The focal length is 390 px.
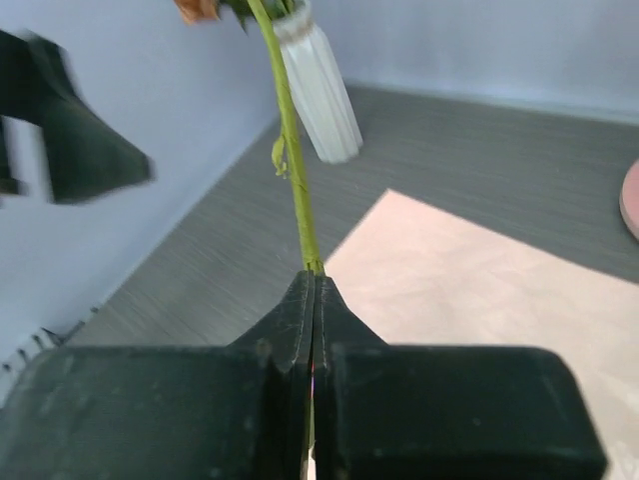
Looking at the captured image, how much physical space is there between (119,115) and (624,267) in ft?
2.40

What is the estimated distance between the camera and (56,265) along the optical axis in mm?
653

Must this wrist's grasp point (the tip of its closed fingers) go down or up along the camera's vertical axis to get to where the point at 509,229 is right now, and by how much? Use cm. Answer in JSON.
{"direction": "up", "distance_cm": 3.0}

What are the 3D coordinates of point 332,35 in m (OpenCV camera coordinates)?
(0.023, -0.390, 0.743)

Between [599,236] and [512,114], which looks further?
[512,114]

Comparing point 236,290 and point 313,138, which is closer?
point 236,290

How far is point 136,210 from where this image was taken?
28.30 inches

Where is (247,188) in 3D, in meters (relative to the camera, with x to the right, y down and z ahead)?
(-0.132, -0.091, 0.703)

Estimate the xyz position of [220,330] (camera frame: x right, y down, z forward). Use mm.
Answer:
(-139, 125, 539)

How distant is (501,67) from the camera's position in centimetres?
59.3

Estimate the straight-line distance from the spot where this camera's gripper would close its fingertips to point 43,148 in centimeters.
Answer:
18.7

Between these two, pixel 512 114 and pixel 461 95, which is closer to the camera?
pixel 512 114

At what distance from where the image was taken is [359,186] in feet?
2.00

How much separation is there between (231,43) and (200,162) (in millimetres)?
234

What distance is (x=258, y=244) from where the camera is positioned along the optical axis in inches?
24.06

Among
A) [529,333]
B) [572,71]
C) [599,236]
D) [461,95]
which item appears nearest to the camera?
[529,333]

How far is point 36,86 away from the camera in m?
0.22

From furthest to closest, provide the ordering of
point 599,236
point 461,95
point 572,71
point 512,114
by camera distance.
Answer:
1. point 461,95
2. point 512,114
3. point 572,71
4. point 599,236

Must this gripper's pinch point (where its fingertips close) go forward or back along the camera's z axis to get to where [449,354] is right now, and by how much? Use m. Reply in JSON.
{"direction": "back", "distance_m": 0.115}

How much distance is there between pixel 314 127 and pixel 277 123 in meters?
0.22

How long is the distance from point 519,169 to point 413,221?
159 millimetres

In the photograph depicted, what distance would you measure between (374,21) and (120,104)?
0.45 meters

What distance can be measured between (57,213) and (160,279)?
19.5 cm

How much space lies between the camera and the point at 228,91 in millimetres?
773

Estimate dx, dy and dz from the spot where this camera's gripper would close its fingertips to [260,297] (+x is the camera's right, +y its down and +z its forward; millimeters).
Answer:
(-82, 63, 400)

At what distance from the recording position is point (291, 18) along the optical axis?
47.6 cm

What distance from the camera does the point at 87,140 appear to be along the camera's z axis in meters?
0.21
